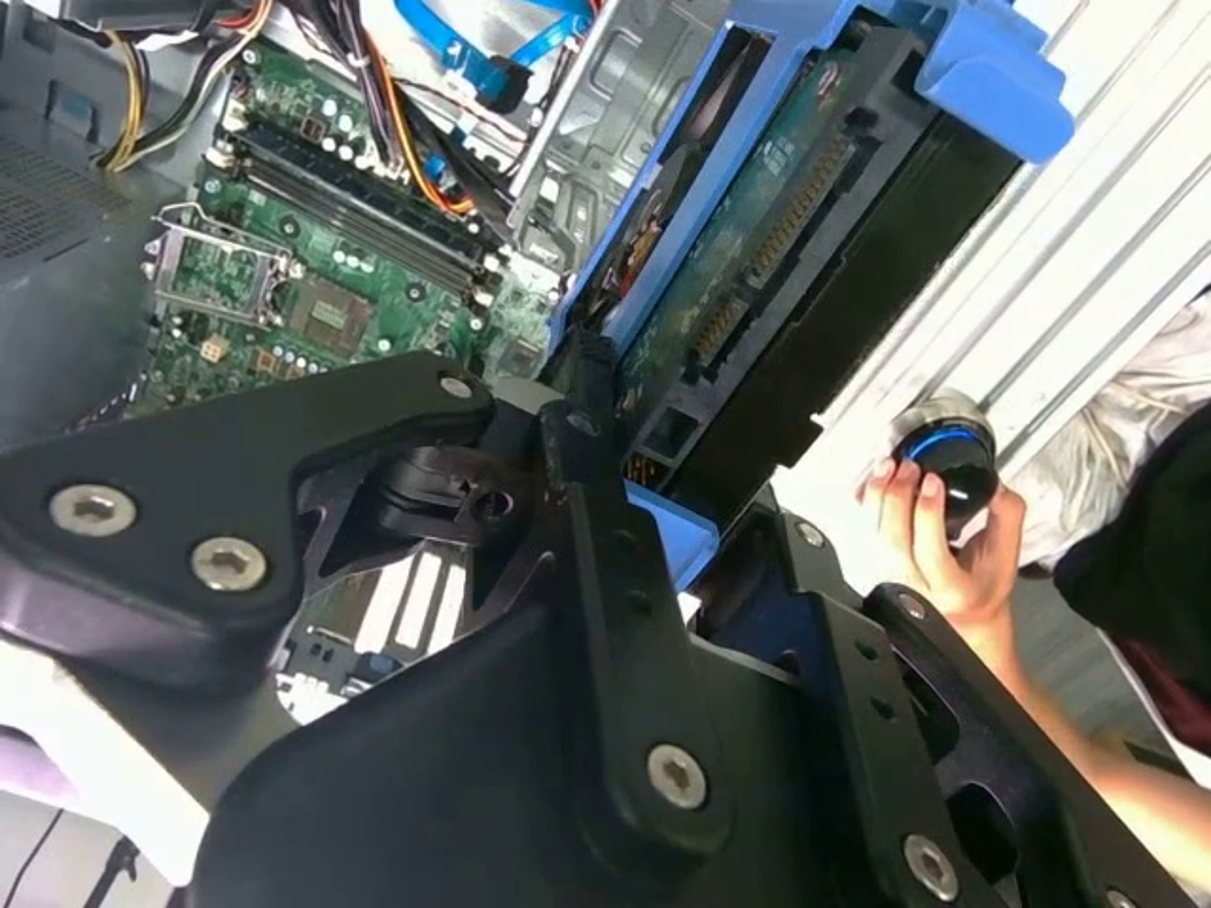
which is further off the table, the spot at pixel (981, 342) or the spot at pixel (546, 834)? The spot at pixel (546, 834)
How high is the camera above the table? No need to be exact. About 423 millimeters
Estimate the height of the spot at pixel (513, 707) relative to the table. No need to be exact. About 375 millimeters
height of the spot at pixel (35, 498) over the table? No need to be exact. About 372 millimeters
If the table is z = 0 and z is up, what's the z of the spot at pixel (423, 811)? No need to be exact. About 388 millimeters
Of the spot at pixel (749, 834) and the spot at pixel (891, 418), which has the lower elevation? The spot at pixel (891, 418)
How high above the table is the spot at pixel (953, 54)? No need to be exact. About 324 millimeters
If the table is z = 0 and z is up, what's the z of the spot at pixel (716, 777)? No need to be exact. About 384 millimeters
